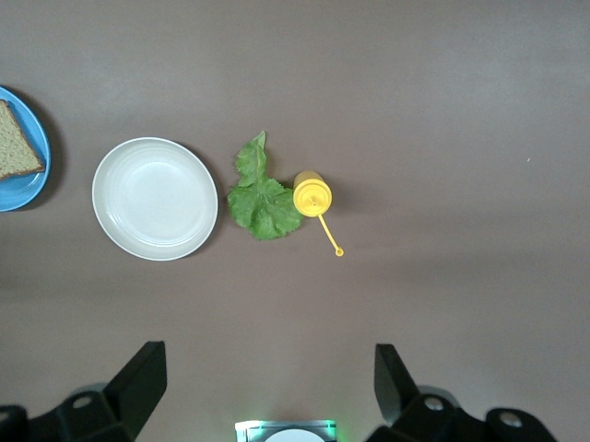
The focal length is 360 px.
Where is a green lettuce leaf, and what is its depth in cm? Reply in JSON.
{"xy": [263, 209], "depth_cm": 57.1}
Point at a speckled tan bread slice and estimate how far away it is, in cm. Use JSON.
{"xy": [19, 158], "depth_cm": 55.1}
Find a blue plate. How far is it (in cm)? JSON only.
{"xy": [19, 191], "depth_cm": 57.2}
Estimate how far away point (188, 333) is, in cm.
64.3
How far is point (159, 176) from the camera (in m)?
0.570
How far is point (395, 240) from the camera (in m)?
0.599
